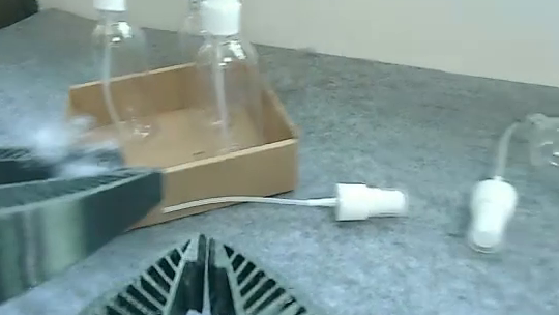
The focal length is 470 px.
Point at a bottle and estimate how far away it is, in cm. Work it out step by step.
Location: (231, 89)
Endpoints: (197, 58), (254, 51)
Size in pixels = √((254 - 197)² + (58 - 51)²) = 57 px
True size ≈ 3.7 cm
Distance = focal length · true size / size in pixels = 470 · 3.7 / 57 = 30.5 cm
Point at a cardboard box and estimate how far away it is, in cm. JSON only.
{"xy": [258, 171], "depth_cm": 29.6}
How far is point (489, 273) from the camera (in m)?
0.249
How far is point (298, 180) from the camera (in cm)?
32.6
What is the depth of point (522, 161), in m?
0.319
